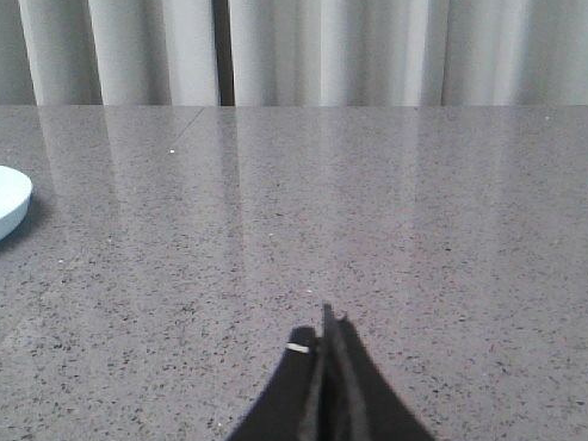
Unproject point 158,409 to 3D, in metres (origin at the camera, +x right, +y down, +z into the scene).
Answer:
(-0.056, 0.078, 0.247)

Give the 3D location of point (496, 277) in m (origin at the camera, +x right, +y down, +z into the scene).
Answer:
(0.119, 0.033, 0.341)

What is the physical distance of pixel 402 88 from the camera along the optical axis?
740mm

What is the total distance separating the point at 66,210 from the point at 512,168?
1.225ft

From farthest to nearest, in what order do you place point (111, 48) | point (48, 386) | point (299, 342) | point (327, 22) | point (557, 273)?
point (111, 48), point (327, 22), point (557, 273), point (48, 386), point (299, 342)

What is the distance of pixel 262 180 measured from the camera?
1.633 feet

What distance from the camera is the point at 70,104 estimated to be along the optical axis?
79.5 centimetres

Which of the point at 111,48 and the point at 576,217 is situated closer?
the point at 576,217

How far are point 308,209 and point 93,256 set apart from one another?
15.3 cm

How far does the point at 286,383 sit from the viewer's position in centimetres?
9.0

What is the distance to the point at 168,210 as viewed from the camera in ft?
1.454

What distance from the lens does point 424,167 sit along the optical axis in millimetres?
525

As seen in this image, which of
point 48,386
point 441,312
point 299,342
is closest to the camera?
point 299,342

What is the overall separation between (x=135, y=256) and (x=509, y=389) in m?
0.233

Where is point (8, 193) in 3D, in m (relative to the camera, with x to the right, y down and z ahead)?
(-0.214, -0.020, 0.452)

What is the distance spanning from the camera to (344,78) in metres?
0.735

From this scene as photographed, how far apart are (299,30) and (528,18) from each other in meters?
0.279

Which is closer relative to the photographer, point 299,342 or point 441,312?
point 299,342

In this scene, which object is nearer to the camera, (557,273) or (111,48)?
(557,273)

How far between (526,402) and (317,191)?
0.263 metres

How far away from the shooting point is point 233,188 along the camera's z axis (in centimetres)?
48.1

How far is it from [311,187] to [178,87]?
0.366m

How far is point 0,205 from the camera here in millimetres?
442
